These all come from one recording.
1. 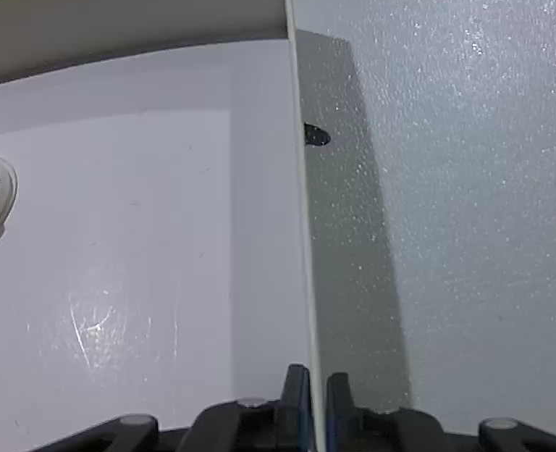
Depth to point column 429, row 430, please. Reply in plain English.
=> Seen from the camera, point column 429, row 430 lies at a depth of 8.1 cm.
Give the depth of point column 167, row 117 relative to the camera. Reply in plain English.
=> Point column 167, row 117 is at a depth of 23.7 cm.
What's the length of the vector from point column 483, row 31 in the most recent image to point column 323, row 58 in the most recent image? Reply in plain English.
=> distance from point column 483, row 31 in the most recent image to point column 323, row 58 in the most recent image is roughly 8.6 cm
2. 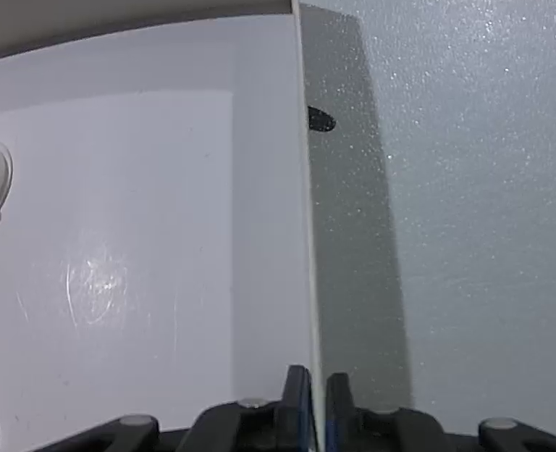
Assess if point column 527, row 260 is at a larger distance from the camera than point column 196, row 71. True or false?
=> false
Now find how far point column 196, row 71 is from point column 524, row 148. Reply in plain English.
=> distance from point column 524, row 148 to point column 196, row 71 is roughly 14.4 cm
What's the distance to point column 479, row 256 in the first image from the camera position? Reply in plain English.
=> The estimated depth of point column 479, row 256 in the first image from the camera is 18.4 cm.
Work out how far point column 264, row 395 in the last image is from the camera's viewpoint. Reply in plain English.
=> Point column 264, row 395 in the last image appears at a camera distance of 16.5 cm.
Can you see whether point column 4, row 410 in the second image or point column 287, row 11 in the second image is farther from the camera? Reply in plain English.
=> As for point column 4, row 410 in the second image and point column 287, row 11 in the second image, the farther away is point column 287, row 11 in the second image.
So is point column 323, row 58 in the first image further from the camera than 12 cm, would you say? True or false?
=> true
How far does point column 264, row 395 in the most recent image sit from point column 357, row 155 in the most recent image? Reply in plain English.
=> Measured point to point, point column 357, row 155 in the most recent image and point column 264, row 395 in the most recent image are 9.6 cm apart.
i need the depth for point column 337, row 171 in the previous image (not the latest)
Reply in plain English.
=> In camera coordinates, point column 337, row 171 in the previous image (not the latest) has a depth of 21.1 cm.
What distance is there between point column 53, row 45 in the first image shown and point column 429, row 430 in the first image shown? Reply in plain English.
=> The vector from point column 53, row 45 in the first image shown to point column 429, row 430 in the first image shown has a length of 26.8 cm.
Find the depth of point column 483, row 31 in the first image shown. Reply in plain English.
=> Point column 483, row 31 in the first image shown lies at roughly 25.1 cm from the camera.
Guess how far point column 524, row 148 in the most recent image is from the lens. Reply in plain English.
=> Looking through the camera, point column 524, row 148 in the most recent image is about 19.8 cm away.
